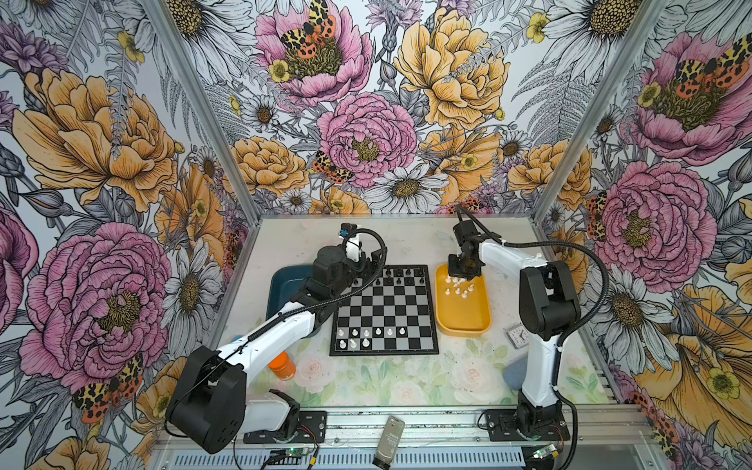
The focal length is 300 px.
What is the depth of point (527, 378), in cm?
65.9
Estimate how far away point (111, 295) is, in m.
0.615
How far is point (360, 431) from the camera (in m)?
0.753
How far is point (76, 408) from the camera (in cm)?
54.8
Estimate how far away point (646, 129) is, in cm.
76.7
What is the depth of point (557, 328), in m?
0.567
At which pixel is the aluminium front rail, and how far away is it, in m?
(450, 426), 0.771 m
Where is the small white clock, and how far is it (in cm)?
(516, 335), 88.9 cm
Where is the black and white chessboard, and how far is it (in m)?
(394, 316), 0.934 m
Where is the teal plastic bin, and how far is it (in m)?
(284, 281), 0.961 m
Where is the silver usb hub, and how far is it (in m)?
(389, 442), 0.697 m
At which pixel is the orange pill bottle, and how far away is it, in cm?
(282, 364), 75.8 cm
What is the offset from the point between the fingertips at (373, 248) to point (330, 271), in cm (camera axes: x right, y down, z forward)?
-8.2, 4.5, -20.0
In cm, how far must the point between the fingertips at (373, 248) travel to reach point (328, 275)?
22.7
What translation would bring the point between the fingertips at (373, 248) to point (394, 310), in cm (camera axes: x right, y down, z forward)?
6.0, 20.0, 12.8
